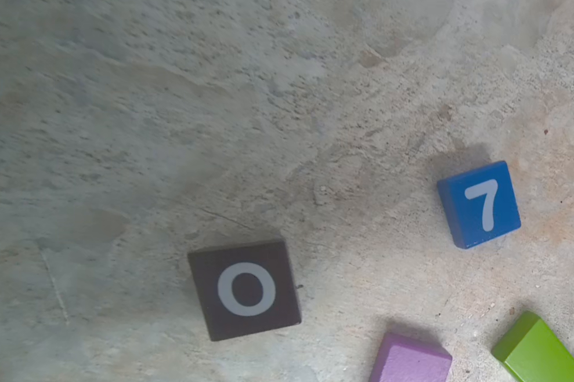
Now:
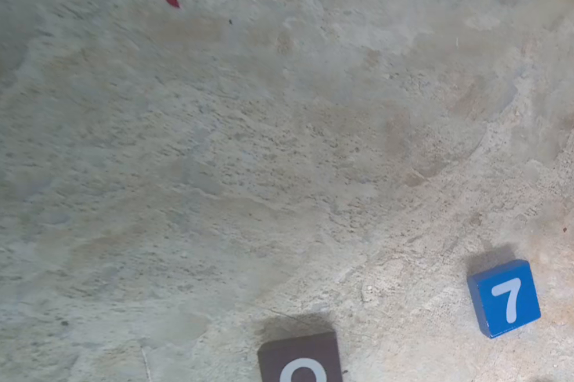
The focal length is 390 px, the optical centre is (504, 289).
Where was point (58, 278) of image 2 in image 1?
out of view
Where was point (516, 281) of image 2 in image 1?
[492, 183]
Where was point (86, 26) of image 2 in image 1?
out of view
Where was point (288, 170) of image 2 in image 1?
[210, 35]
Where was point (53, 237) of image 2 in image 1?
out of view
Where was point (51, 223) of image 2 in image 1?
out of view
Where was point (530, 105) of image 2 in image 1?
out of view
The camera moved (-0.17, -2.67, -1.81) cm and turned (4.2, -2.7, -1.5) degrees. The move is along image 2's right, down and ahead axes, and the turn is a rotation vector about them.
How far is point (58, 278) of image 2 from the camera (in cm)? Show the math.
Match in image 1: out of view, so can't triangulate
Estimated depth ~ 13.5 cm
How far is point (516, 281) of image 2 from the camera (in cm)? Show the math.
Match in image 1: (492, 183)
Lens distortion: small, but non-square pixels can throw off triangulation
Estimated depth ~ 18.9 cm
